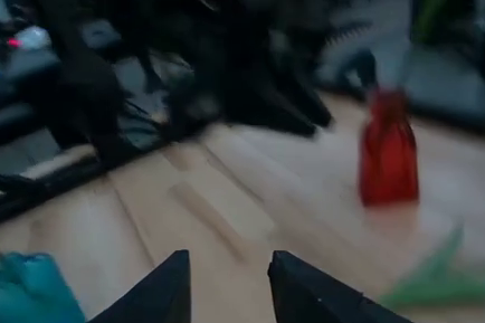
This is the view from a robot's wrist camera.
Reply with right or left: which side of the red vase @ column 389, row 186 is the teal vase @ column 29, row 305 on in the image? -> left
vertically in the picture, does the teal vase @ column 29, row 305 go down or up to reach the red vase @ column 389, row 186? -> up
